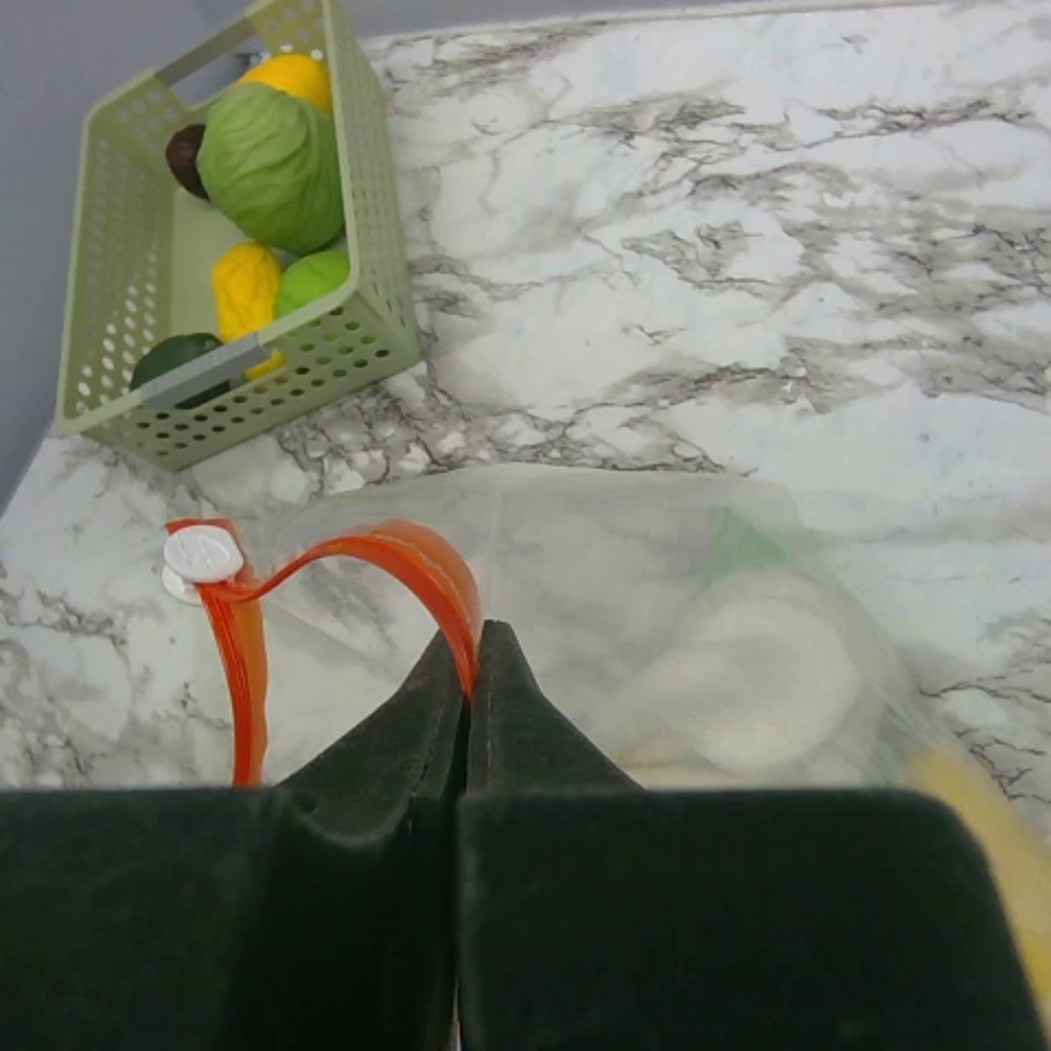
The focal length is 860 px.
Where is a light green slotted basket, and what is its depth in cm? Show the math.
Position in the image: (145, 246)
Edge pixels: (74, 255), (397, 210)
Apparent size = sqrt((397 - 74)^2 + (255 - 210)^2) = 326 px
Physical size ≈ 21.9 cm
Depth = focal length * physical size / apparent size = 860 * 21.9 / 326 = 57.8 cm
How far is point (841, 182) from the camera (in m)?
0.435
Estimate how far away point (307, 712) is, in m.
0.449
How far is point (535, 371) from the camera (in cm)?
47.1
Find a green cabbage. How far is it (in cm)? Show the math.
Position in the image: (268, 163)
Edge pixels: (270, 88), (270, 246)
Apparent size = 246 - 88 = 158 px
Physical size ≈ 9.0 cm
Depth = focal length * physical size / apparent size = 860 * 9.0 / 158 = 49.0 cm
